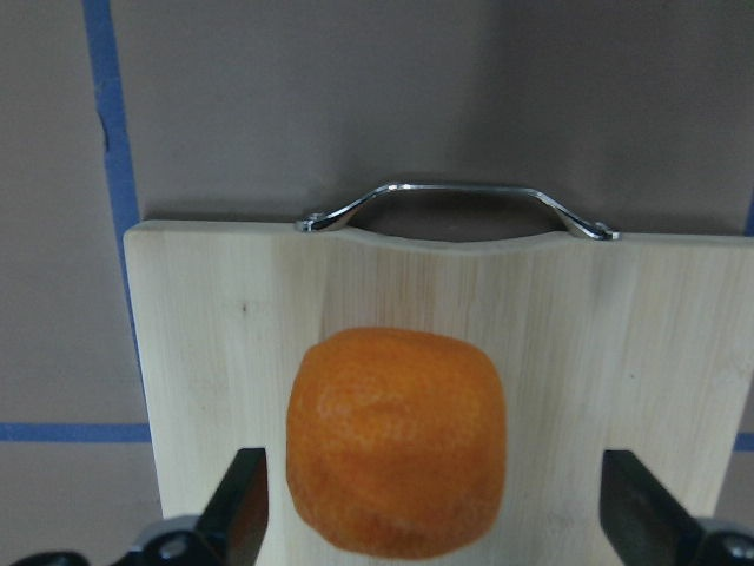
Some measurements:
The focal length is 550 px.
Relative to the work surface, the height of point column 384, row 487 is eight centimetres.
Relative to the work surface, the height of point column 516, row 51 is zero centimetres.
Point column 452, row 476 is eight centimetres above the work surface.
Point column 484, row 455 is seven centimetres above the work surface.
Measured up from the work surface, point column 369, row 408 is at seven centimetres.
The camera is twenty-one centimetres above the work surface.
